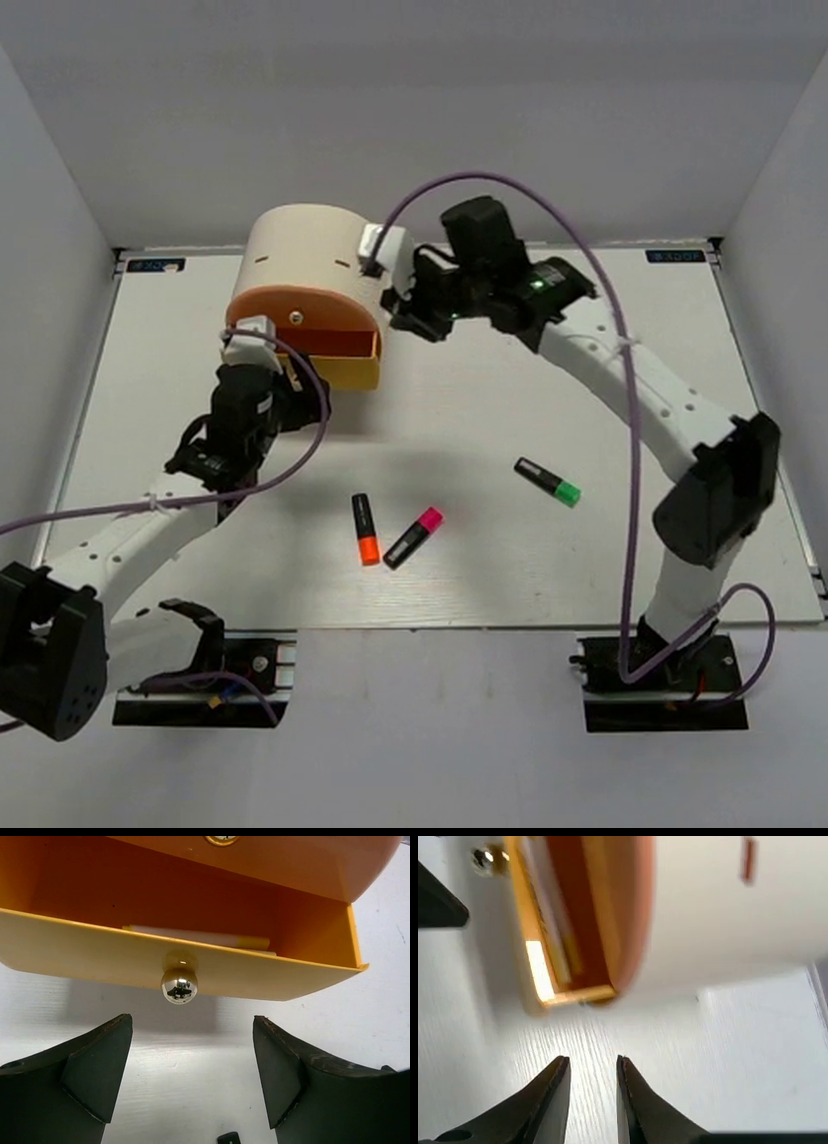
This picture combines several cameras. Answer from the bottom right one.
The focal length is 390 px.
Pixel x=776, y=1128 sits eighteen inches from the camera.
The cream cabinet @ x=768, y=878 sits nine inches from the camera.
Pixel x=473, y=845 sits sixteen inches from the camera.
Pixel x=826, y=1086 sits twenty inches from the camera.
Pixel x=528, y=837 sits twelve inches from the camera.
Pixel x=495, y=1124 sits three inches from the camera.
